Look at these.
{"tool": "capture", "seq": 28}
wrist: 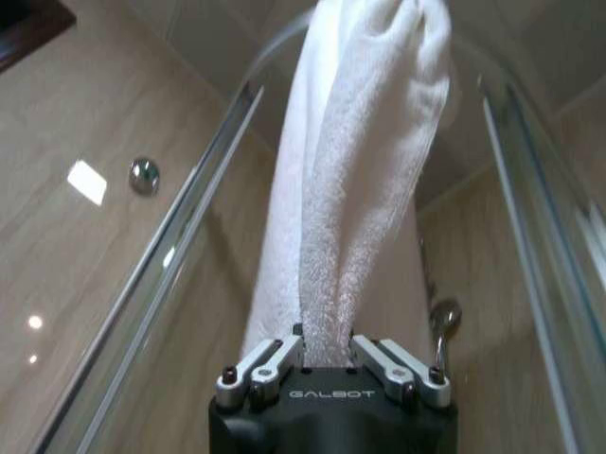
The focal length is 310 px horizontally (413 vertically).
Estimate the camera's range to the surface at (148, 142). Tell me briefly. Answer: It's about 107.8 centimetres away.
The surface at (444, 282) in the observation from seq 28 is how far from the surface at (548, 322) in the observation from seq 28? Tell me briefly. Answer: Roughly 78.7 centimetres.
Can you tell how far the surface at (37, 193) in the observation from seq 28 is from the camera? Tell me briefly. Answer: It's 82.1 centimetres away.
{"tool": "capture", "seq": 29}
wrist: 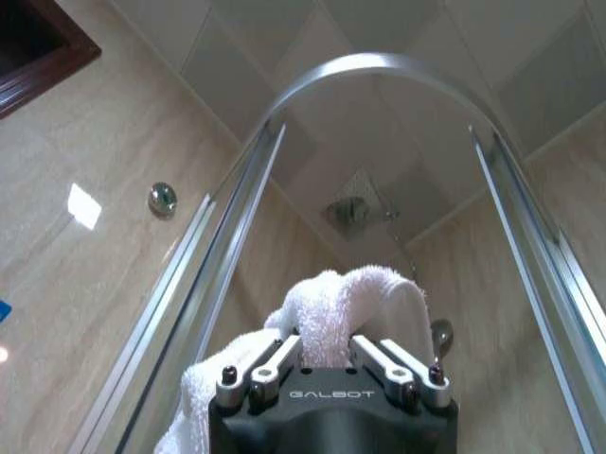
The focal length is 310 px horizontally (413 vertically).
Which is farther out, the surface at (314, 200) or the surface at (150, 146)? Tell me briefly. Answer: The surface at (314, 200) is deeper.
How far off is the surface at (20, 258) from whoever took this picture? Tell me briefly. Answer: 74.8 centimetres, roughly.
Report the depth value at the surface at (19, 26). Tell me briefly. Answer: Its depth is about 98.1 centimetres.
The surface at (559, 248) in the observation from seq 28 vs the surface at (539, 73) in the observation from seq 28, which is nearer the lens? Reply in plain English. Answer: Looks like the surface at (559, 248) in the observation from seq 28.
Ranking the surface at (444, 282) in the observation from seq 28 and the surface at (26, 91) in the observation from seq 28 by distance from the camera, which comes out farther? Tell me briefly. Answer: the surface at (444, 282) in the observation from seq 28
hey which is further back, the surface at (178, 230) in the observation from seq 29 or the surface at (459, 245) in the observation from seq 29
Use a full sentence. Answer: I think the surface at (459, 245) in the observation from seq 29.
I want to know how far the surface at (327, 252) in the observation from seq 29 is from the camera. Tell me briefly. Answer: Estimated at 164.5 centimetres.
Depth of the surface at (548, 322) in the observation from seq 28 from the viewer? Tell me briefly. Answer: Somewhere near 38.7 centimetres.
